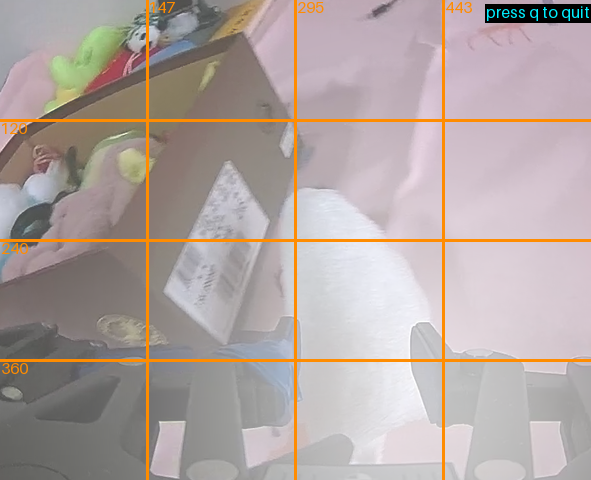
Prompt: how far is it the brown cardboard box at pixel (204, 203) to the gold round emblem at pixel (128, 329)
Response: 3.5 in

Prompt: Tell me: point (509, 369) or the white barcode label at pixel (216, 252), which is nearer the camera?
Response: Point (509, 369)

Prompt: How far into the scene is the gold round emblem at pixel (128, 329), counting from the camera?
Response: 11.0 in

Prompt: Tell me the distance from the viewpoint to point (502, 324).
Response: 9.0 in

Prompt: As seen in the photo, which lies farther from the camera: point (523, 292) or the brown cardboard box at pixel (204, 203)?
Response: The brown cardboard box at pixel (204, 203)

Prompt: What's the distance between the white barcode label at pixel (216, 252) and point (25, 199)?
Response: 9.9 in

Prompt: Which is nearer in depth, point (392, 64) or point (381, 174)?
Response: Point (381, 174)

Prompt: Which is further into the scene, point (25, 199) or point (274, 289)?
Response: Point (25, 199)

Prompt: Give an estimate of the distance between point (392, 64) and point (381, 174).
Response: 5.9 in

